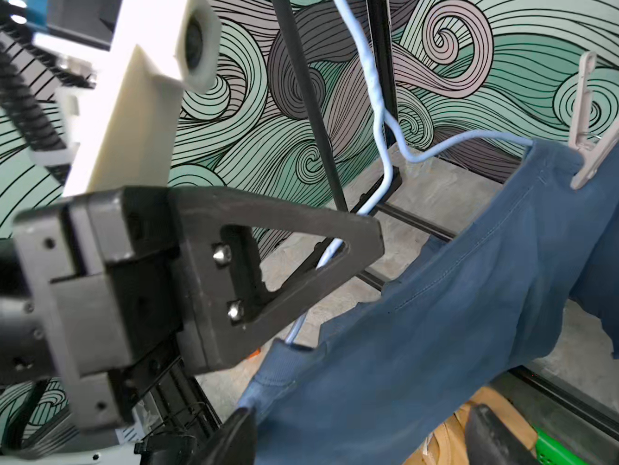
Suppose the picture is shown in a mirror. Does the clothespin @ column 592, row 151 then appear on the left?
yes
In the camera view, which side of the clothespin @ column 592, row 151, left or right, faces toward the gripper?
left
